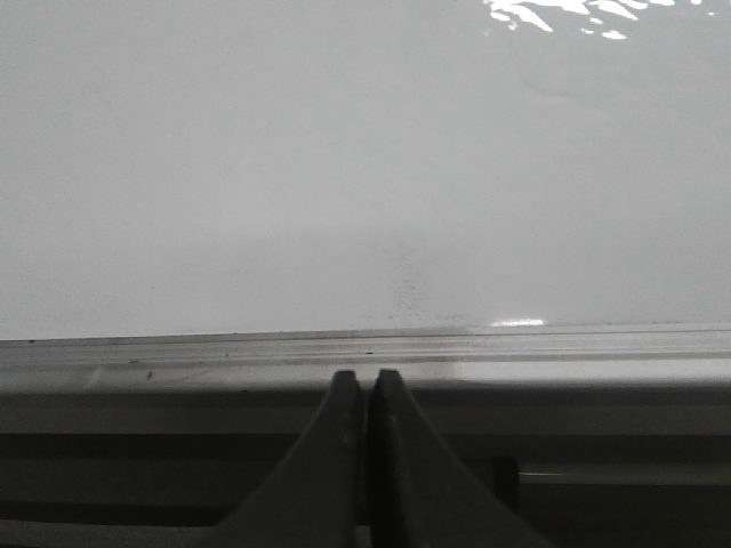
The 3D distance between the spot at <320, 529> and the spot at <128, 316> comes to 17.4 centimeters.
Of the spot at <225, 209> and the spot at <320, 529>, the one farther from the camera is the spot at <225, 209>.
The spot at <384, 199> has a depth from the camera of 20.4 centimeters.
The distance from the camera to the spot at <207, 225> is 21.4 centimeters.
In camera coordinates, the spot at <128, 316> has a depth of 21.4 centimeters.
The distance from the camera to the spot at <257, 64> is 21.7 centimeters.
